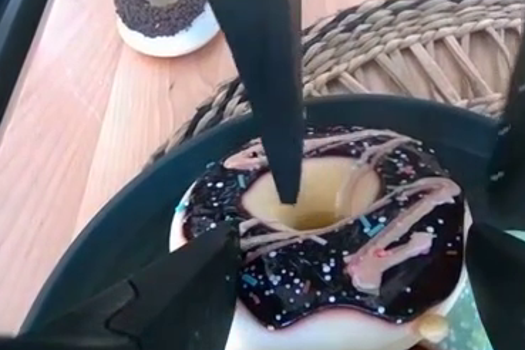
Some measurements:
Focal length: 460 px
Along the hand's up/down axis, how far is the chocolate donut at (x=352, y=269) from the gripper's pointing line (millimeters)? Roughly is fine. down 6 millimeters
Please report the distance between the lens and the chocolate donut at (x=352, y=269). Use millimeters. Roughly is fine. about 113 millimeters
